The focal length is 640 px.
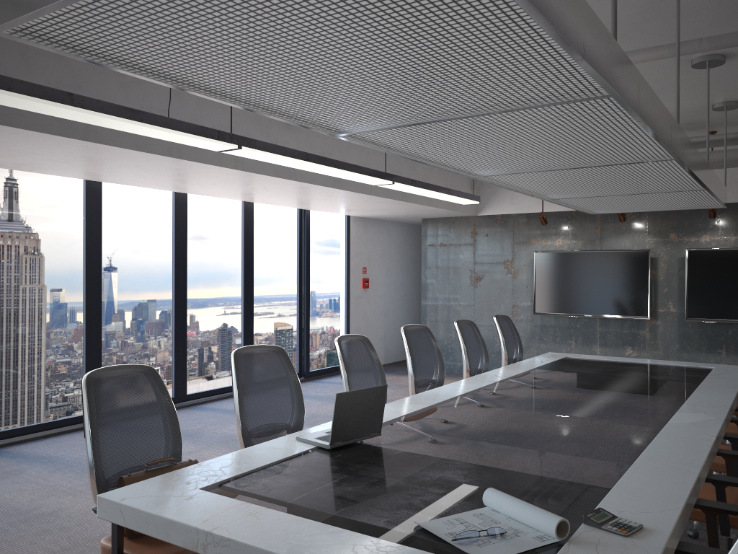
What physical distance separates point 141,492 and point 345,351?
210 cm

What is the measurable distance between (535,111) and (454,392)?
242 centimetres

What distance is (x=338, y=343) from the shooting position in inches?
174

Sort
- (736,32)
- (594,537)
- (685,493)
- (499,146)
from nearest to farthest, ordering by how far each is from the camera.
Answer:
(594,537) → (685,493) → (499,146) → (736,32)

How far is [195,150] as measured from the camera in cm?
538

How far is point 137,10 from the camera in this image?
173 cm

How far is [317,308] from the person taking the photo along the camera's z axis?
9.82 meters

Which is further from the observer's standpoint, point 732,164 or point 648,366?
point 732,164

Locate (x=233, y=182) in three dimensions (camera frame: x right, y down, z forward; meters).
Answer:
(-1.40, -0.97, 6.60)

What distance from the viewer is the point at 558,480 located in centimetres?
267

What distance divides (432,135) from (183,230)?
513cm

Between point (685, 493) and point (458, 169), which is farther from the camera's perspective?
point (458, 169)

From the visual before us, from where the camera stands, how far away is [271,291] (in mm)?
9041

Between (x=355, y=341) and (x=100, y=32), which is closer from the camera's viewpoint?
(x=100, y=32)

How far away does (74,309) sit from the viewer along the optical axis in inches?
258

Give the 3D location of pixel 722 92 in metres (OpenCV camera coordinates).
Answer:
(3.38, -1.76, 6.12)

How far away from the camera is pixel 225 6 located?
1697mm

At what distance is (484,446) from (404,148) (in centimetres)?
167

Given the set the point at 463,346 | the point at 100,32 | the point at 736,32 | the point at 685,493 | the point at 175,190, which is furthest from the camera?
the point at 175,190

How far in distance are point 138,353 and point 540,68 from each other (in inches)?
242

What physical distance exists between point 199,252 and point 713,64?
228 inches

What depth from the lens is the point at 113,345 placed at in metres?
6.94

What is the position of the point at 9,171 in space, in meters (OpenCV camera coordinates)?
(-3.38, -0.99, 6.01)
